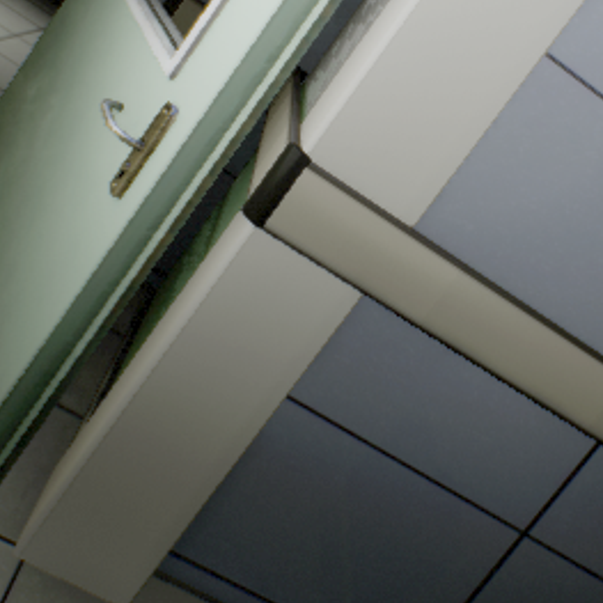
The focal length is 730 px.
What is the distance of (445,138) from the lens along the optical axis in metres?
1.50

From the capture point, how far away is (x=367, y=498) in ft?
6.33

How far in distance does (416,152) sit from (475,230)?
243 millimetres

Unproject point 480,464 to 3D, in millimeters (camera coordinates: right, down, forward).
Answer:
(447, 378, 1892)

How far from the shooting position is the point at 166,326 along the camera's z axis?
1.83 m

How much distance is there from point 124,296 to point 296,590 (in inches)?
36.8

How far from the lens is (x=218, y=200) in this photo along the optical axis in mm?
2900

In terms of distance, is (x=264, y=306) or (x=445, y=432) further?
(x=445, y=432)

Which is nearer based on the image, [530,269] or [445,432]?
[530,269]

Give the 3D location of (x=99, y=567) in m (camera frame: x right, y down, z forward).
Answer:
(-0.45, 0.58, 1.96)

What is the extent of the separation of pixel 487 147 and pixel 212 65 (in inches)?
24.2

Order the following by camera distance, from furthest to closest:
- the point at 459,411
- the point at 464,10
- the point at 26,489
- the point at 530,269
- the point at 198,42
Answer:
1. the point at 26,489
2. the point at 459,411
3. the point at 530,269
4. the point at 198,42
5. the point at 464,10

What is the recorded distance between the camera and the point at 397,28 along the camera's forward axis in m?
1.40

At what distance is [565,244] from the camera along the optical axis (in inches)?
64.6

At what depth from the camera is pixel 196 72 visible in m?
1.46

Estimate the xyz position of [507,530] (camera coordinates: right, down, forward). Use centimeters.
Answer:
(53, 55, 198)

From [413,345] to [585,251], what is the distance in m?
0.45

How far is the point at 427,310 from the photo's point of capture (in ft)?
5.43

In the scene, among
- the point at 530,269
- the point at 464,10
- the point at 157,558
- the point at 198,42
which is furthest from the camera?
the point at 157,558

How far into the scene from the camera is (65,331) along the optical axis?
1.58 m

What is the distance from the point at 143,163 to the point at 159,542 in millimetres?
920

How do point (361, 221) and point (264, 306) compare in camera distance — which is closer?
point (361, 221)

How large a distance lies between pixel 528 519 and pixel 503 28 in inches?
48.6
